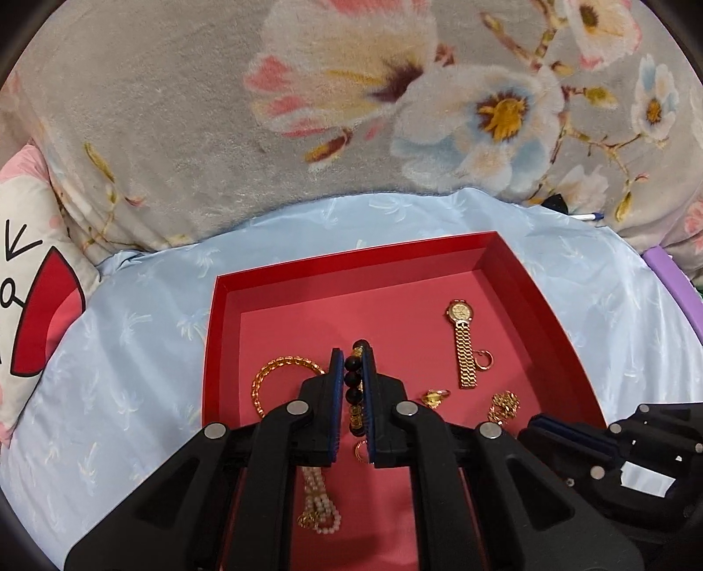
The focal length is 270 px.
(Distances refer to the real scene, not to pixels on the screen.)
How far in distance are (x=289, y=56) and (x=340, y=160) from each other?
13.0cm

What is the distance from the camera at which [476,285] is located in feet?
0.771

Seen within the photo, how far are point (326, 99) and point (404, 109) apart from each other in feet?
0.253

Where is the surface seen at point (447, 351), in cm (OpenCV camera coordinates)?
(7.5, 5.1, 19.7)

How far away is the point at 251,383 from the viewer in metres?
0.185

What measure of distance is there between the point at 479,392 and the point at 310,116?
28.2 cm

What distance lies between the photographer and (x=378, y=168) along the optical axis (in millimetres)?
285

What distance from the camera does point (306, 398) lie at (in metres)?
0.089

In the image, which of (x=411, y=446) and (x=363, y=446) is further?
(x=363, y=446)

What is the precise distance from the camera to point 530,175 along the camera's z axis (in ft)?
0.941

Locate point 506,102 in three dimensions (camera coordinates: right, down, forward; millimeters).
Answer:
(164, -194, 203)

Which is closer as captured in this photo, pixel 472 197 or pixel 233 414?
pixel 233 414

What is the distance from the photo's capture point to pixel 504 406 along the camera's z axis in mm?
163

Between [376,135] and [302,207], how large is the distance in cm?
12.4

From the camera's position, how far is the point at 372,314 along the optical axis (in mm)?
222

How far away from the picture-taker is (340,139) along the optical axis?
0.822 feet

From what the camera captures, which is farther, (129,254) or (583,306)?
(129,254)
